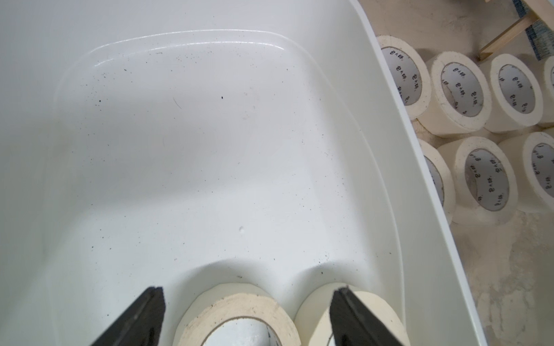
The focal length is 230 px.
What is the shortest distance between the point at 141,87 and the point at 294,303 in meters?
0.267

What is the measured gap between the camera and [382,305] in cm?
24.5

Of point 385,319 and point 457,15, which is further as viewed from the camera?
point 457,15

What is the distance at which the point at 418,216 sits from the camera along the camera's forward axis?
0.235m

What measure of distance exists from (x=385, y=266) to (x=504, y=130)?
31.1cm

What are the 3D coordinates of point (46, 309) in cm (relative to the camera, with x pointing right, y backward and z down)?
(-19.2, -17.0, 10.7)

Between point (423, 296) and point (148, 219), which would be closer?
point (148, 219)

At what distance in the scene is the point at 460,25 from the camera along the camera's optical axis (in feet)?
1.470

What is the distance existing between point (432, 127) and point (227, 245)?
0.332m

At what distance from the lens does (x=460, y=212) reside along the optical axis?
33.4 cm

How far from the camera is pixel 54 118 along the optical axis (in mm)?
189

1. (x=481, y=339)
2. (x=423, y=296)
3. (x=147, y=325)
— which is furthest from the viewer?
(x=423, y=296)

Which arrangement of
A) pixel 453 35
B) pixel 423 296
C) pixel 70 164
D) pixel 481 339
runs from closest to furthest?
pixel 70 164 < pixel 481 339 < pixel 423 296 < pixel 453 35

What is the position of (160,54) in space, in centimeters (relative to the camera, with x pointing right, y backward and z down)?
(-12.9, -23.7, -12.2)

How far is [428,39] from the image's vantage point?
410 millimetres

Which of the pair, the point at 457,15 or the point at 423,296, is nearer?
the point at 423,296

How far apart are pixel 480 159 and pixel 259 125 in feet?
1.083

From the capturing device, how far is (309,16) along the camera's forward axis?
0.260 metres

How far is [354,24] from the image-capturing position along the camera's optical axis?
244 mm

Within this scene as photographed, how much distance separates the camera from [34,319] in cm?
16.1

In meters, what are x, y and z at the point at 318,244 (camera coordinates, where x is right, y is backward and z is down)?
(0.045, -0.269, 0.076)

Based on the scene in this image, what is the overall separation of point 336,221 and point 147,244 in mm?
208

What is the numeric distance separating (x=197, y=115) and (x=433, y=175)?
30.0 centimetres
